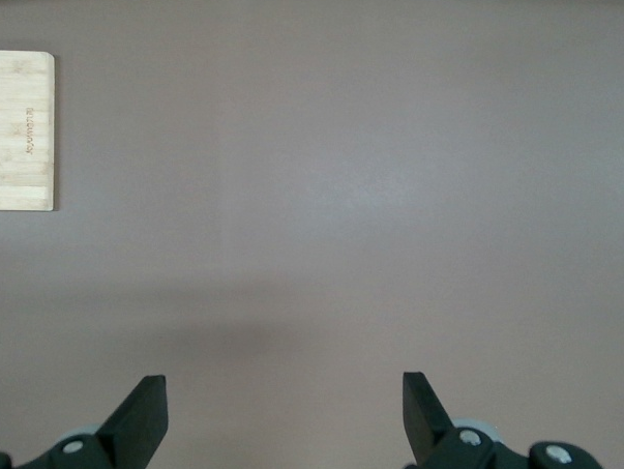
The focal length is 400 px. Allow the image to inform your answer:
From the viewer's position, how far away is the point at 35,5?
2.000 feet

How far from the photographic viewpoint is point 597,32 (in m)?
0.626

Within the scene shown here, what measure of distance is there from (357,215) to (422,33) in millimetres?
302

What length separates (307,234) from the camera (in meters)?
0.626

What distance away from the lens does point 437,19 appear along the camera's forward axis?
62.1cm

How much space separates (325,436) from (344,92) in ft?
1.783

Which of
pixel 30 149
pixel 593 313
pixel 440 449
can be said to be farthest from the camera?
pixel 593 313

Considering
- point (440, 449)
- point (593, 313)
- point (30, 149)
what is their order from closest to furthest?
point (440, 449) < point (30, 149) < point (593, 313)

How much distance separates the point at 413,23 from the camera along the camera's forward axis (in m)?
0.621

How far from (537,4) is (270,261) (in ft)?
1.909

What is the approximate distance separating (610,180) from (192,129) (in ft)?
2.180

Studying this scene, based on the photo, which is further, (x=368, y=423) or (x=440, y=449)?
(x=368, y=423)

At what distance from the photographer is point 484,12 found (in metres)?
0.622

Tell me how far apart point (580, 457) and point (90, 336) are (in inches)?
26.79

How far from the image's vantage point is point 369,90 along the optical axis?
2.041 feet

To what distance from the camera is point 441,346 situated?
2.084 feet

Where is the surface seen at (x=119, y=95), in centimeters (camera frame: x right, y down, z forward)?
(-29.8, -21.5, 61.5)

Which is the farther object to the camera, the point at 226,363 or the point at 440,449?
the point at 226,363

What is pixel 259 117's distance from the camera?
0.620 meters

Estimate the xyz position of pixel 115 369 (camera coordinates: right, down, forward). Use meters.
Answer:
(-0.310, 0.212, 0.626)

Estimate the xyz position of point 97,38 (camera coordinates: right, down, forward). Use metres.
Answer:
(-0.331, -0.302, 0.612)

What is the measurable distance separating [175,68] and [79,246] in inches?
12.38

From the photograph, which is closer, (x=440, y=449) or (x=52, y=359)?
(x=440, y=449)
